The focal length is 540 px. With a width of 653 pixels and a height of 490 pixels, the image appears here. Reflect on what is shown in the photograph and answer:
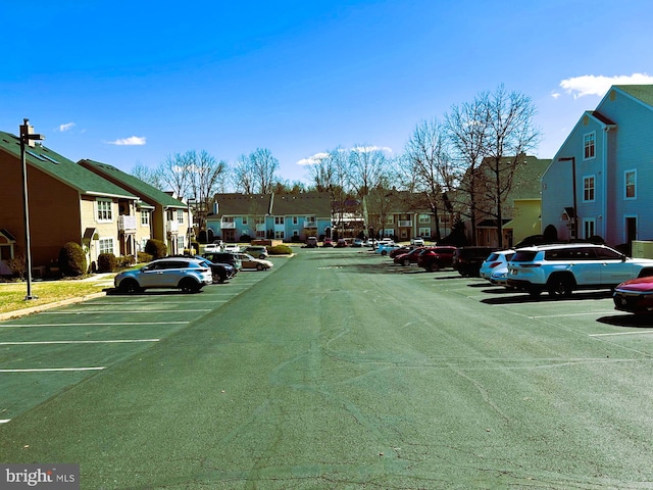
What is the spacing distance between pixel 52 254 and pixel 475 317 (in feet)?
101

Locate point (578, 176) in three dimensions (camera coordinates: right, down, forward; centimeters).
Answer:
(1907, -522, 4116)

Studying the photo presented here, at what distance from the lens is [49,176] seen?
118ft

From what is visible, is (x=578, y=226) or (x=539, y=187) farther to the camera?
(x=539, y=187)

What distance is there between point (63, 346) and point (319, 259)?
44888 mm

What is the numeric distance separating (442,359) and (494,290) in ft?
47.5

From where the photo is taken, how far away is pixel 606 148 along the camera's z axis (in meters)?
37.1

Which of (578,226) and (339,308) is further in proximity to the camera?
(578,226)

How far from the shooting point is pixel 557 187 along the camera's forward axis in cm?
4400

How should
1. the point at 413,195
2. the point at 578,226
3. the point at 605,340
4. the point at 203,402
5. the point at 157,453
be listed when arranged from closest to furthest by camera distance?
1. the point at 157,453
2. the point at 203,402
3. the point at 605,340
4. the point at 578,226
5. the point at 413,195

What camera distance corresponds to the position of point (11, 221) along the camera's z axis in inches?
1416

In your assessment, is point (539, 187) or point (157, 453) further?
point (539, 187)

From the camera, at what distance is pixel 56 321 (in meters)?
16.8

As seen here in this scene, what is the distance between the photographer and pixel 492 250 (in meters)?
31.8

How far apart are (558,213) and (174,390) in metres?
41.6

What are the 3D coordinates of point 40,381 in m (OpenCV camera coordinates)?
(-4.96, 2.36, 9.41)

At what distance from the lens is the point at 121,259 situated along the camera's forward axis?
135 ft

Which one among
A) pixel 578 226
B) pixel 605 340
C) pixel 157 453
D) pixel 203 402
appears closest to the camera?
pixel 157 453

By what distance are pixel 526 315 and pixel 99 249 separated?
3231 cm

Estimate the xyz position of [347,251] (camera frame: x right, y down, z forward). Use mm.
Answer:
(2906, 922, 75438)

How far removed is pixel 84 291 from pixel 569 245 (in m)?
20.8

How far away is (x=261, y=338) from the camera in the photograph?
41.5 feet

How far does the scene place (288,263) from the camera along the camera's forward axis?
5175cm
